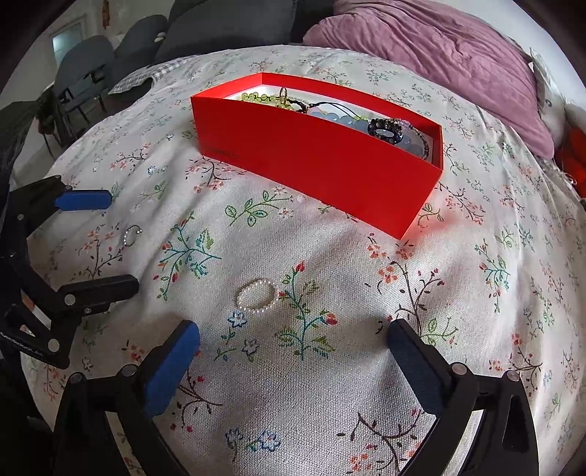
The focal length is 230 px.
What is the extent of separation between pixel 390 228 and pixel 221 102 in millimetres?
139

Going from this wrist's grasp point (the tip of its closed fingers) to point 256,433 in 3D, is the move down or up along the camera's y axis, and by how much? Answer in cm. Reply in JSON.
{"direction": "down", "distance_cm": 3.5}

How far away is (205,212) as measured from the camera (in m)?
0.14

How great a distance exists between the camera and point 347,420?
0.244ft

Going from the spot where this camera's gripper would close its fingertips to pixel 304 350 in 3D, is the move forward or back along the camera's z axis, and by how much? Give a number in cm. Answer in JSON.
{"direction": "back", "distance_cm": 3.4}

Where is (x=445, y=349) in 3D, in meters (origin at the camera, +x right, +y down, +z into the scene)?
(0.080, 0.048, 0.093)

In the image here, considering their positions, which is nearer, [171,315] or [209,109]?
[171,315]

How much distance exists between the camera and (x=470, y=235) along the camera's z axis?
0.13 m

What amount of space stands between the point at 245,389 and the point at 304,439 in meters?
0.03

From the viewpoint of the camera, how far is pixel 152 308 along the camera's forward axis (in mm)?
102

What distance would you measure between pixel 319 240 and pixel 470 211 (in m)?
0.14

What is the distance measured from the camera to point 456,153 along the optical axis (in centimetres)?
19.6

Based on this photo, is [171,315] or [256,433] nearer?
[256,433]

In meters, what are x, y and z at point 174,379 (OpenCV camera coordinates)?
(-0.047, 0.048, 0.070)

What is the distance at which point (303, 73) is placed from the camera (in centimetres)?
28.9

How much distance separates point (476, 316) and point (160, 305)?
182mm

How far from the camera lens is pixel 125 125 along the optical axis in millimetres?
238

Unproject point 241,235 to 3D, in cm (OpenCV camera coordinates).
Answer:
(-3.1, -1.3, 12.9)

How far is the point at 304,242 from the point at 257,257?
0.090 feet

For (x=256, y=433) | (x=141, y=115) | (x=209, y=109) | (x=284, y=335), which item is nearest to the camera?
(x=256, y=433)

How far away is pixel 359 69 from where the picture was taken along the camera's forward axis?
278 mm

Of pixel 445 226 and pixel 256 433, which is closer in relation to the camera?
pixel 256 433

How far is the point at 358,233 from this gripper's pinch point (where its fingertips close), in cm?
6.3

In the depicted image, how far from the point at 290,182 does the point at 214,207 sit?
0.174 feet

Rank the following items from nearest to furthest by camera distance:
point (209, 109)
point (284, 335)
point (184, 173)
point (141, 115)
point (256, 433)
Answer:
point (256, 433)
point (284, 335)
point (209, 109)
point (184, 173)
point (141, 115)

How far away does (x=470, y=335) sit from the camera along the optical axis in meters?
0.10

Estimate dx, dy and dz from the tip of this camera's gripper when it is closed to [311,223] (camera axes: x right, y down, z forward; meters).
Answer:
(0.009, -0.057, 0.004)
